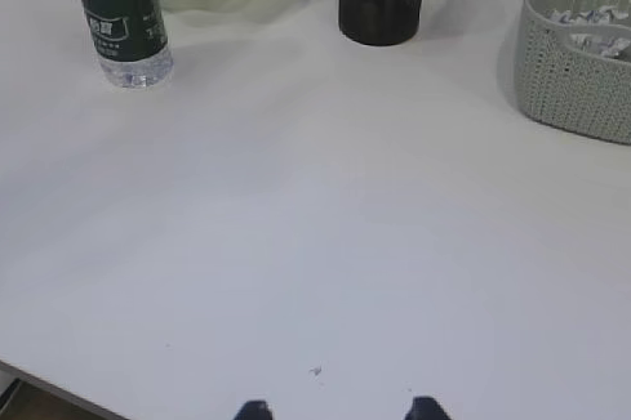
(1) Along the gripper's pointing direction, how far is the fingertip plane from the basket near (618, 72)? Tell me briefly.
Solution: 14.9 inches or so.
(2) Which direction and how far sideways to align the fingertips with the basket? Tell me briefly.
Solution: Roughly 8.4 inches to the right.
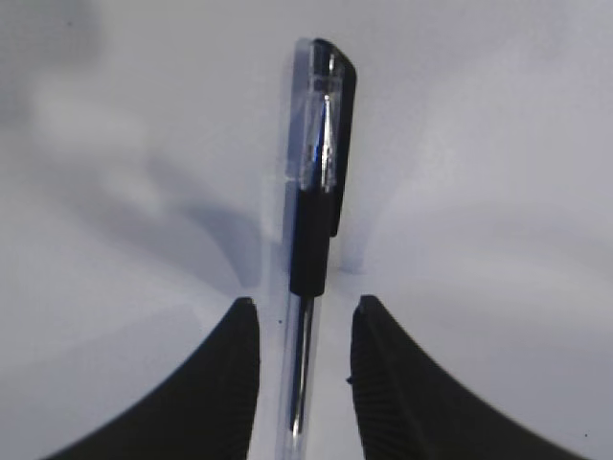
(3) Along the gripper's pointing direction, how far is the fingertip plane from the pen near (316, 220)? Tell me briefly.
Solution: 0.6 inches or so.
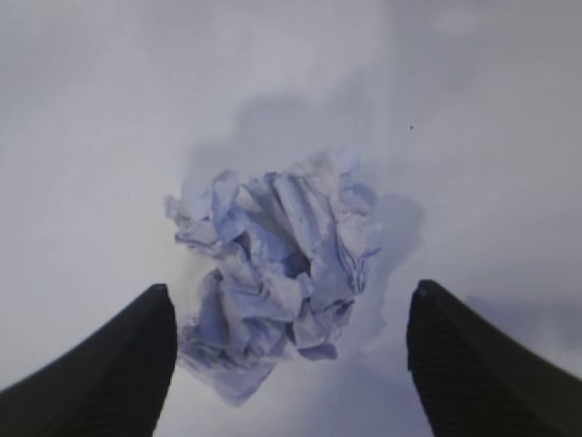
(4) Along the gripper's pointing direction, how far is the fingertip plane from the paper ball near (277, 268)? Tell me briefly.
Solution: 0.2 inches or so.
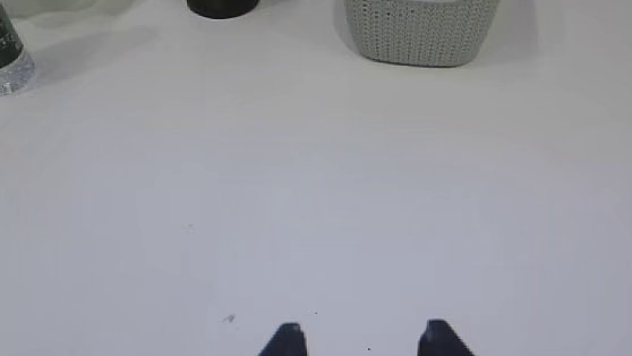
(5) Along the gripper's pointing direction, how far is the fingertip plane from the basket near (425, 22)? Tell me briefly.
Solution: 16.6 inches or so.
